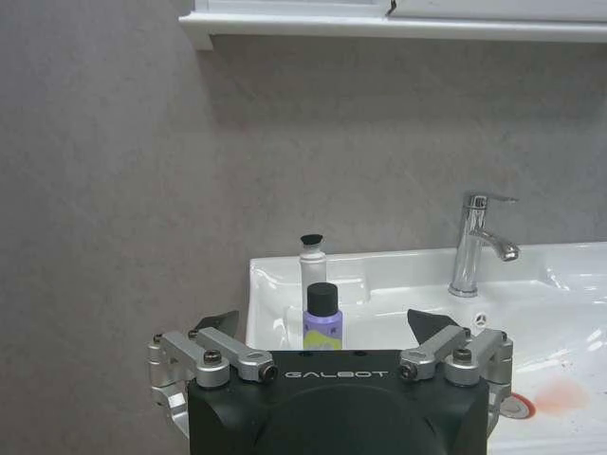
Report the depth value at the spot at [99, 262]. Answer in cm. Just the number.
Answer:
65.9
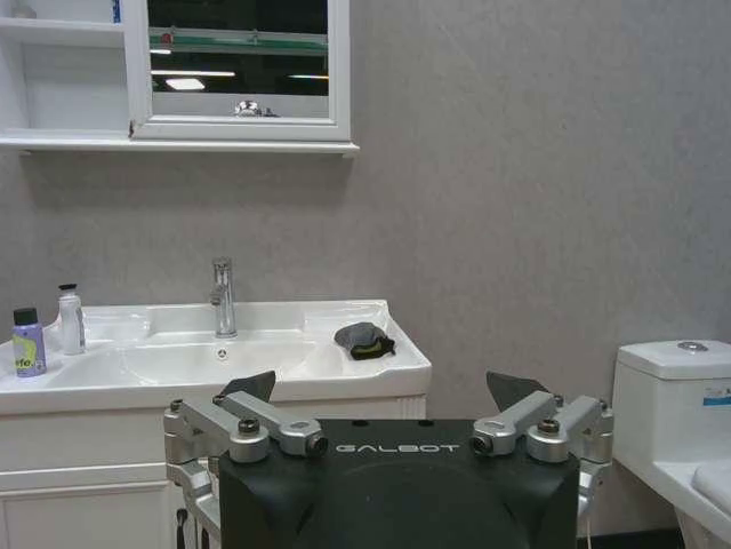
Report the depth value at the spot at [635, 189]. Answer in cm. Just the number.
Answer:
120.1
